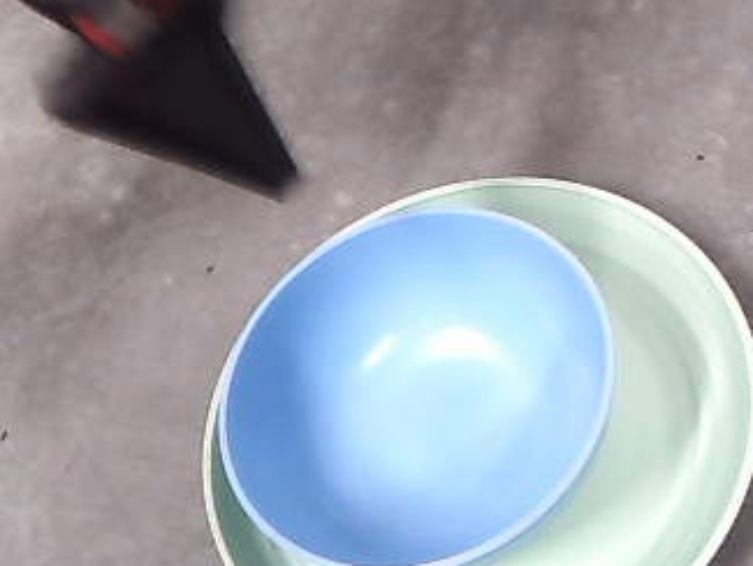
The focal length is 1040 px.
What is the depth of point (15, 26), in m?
0.610
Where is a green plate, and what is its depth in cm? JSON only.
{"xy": [670, 462], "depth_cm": 35.7}
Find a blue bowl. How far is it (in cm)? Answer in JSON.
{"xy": [413, 383], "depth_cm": 41.0}
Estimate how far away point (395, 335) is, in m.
0.419
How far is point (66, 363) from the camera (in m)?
0.483
